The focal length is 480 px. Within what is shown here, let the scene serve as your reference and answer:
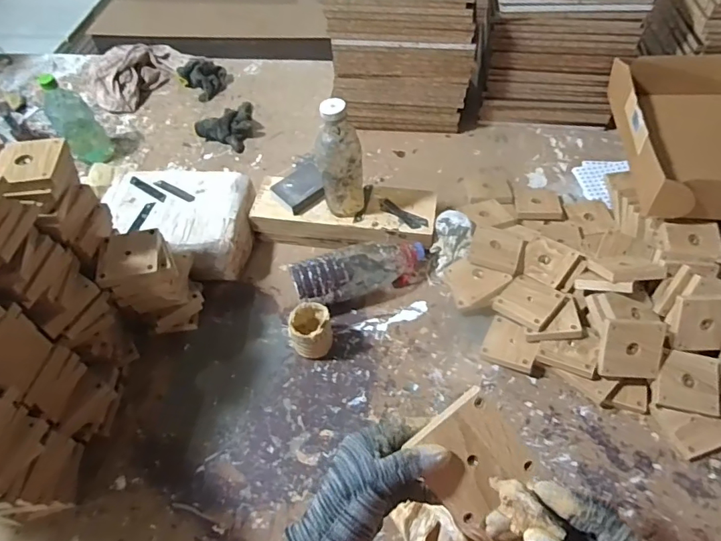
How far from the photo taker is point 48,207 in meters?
0.578

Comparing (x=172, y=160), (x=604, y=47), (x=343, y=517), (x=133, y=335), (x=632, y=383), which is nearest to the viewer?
(x=343, y=517)

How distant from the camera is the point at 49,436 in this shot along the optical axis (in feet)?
1.869

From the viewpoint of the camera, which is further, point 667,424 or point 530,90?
point 530,90

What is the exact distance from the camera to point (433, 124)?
107.8cm

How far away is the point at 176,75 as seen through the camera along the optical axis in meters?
1.221

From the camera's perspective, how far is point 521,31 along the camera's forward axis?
0.940 m

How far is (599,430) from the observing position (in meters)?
0.692

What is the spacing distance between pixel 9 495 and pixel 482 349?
633 mm

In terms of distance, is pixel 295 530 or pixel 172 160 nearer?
pixel 295 530

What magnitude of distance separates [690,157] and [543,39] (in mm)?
397

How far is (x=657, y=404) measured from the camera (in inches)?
27.29

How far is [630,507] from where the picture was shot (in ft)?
2.041

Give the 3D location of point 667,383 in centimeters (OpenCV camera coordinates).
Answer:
(44.5, 16.3, 69.2)

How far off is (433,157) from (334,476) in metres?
0.821

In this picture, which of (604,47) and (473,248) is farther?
(604,47)

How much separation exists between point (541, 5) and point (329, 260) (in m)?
0.627

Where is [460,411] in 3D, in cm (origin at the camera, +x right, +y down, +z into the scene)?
(8.1, 11.3, 38.4)

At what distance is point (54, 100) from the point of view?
0.951 metres

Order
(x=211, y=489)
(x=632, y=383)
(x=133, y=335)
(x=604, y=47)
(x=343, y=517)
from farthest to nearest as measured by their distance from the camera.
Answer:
(x=604, y=47) → (x=133, y=335) → (x=632, y=383) → (x=211, y=489) → (x=343, y=517)

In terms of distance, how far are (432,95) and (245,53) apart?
1305mm

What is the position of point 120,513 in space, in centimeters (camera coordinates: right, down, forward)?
(-31.6, 32.1, 62.9)

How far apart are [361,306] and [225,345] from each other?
24.0 cm
